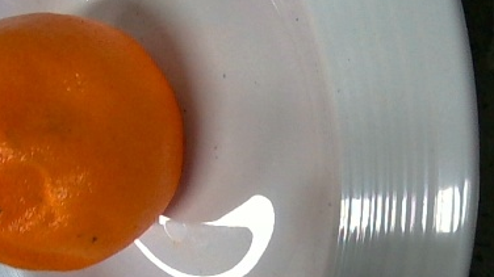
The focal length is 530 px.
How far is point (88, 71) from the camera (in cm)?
13.4
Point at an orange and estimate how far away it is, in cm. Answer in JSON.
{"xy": [50, 142], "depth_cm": 12.7}
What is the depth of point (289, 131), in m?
0.14
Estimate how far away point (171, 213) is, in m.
0.17
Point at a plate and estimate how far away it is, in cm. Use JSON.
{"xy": [397, 272], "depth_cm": 10.3}
